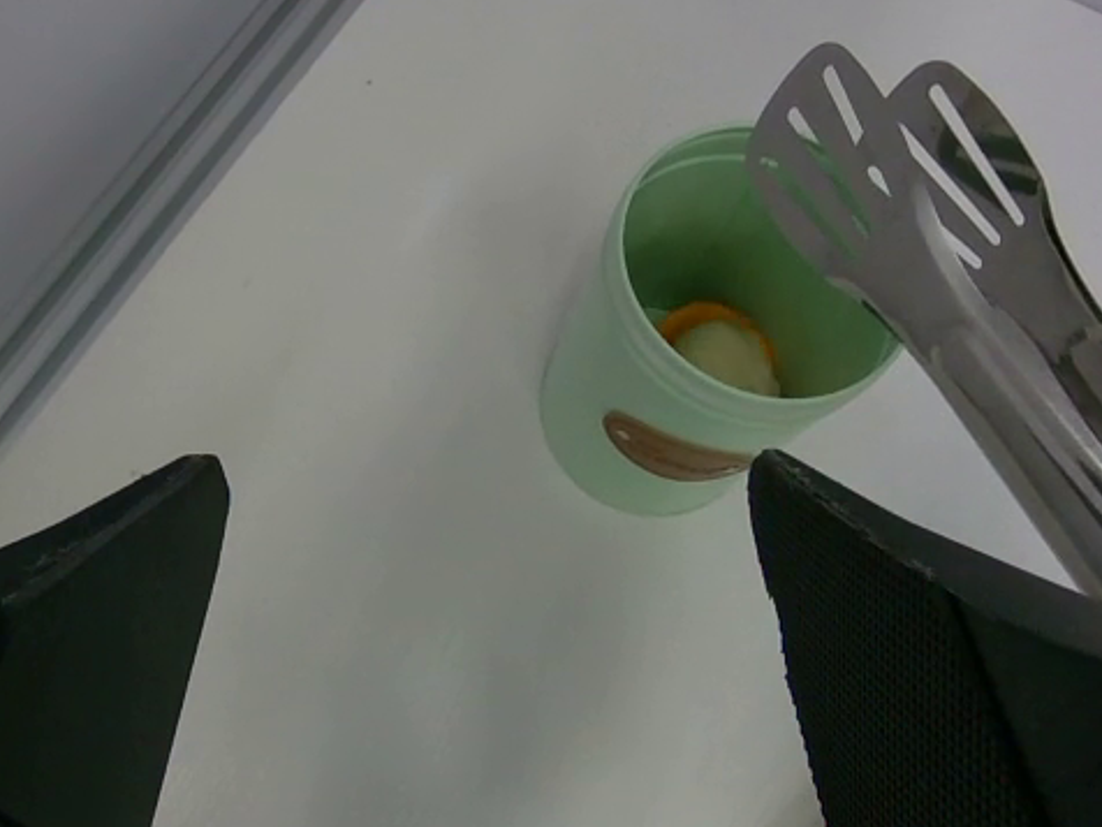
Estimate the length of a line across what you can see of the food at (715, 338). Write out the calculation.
Physical span ≈ 5.4 cm
Edge pixels: (674, 311), (776, 379)
Span in the image = √((776 − 674)² + (379 − 311)²) = 123 px
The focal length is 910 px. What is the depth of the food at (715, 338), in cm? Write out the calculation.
Distance = focal length × physical span / span in the image = 910 × 5.4 / 123 = 40.0 cm
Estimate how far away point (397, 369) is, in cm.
43.6
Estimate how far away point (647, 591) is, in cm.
40.5
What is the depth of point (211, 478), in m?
0.14
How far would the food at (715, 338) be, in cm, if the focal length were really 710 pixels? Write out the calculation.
Distance = focal length × physical span / span in the image = 710 × 5.4 / 123 = 31.2 cm
